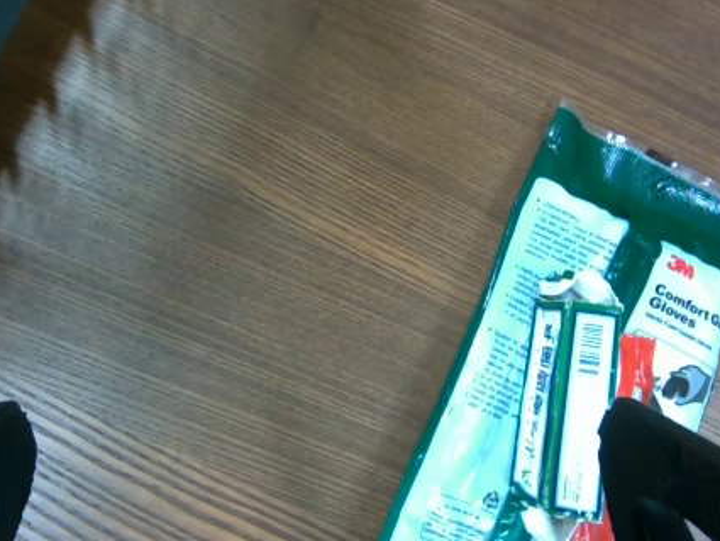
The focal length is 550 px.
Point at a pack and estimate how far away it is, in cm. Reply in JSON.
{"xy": [620, 217], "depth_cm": 27.5}
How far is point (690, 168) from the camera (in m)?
0.293
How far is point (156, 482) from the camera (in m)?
0.254
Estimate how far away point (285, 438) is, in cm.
26.1
